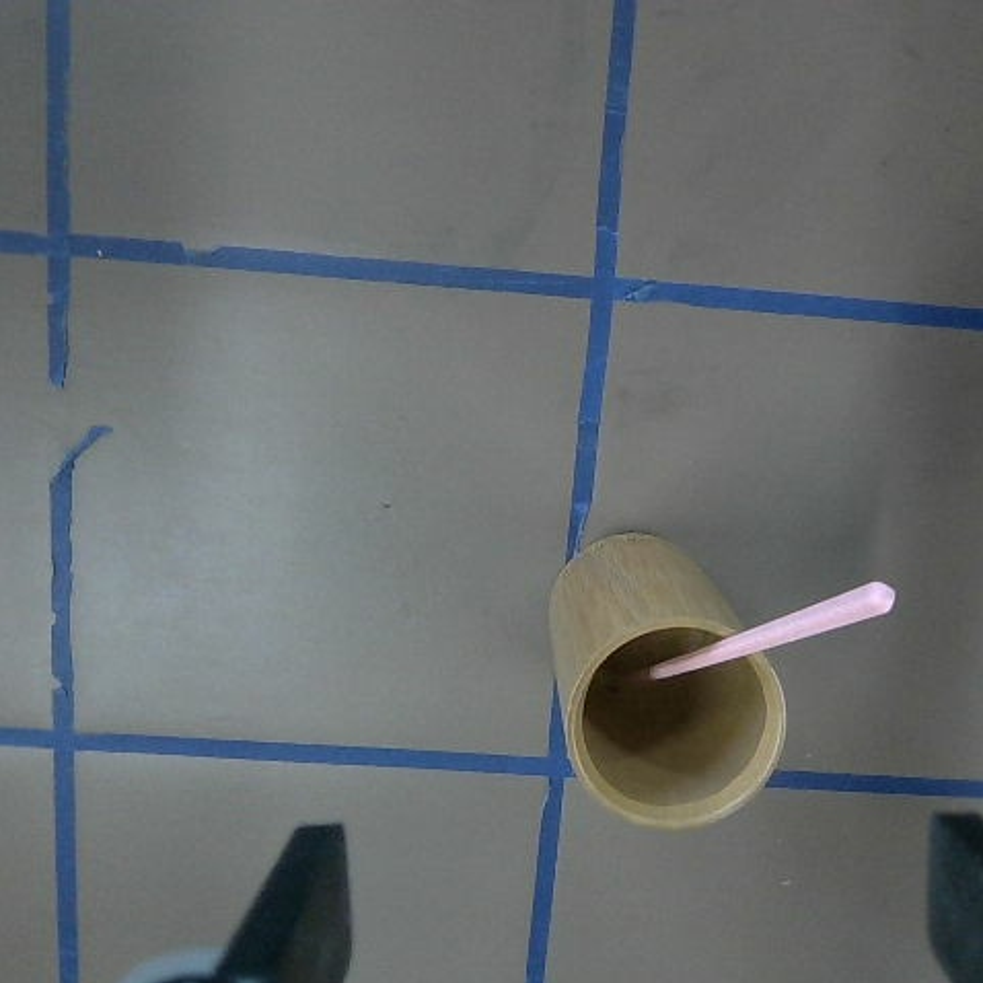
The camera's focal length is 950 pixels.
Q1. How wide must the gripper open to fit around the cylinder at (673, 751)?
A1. 3.1 inches.

